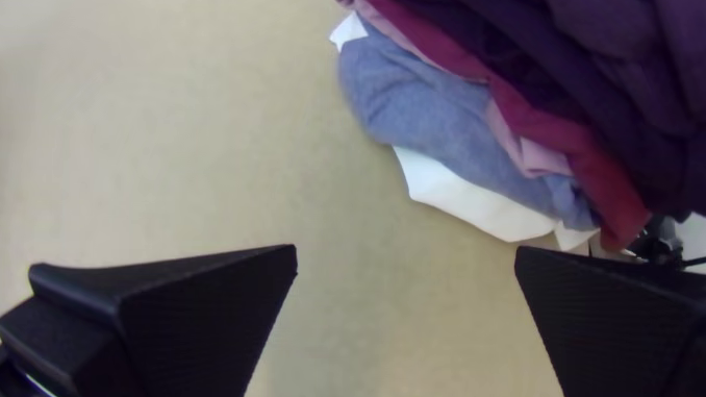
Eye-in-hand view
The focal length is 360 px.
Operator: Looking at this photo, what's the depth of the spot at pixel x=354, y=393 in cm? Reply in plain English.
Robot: Maybe 25.8 centimetres.
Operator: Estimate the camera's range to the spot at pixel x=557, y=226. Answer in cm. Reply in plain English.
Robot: Looks like 24.6 centimetres.
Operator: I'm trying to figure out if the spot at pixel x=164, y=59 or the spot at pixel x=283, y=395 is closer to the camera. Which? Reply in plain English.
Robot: Should be the spot at pixel x=283, y=395.
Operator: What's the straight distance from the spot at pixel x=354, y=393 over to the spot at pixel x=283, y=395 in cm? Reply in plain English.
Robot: roughly 5.6 centimetres
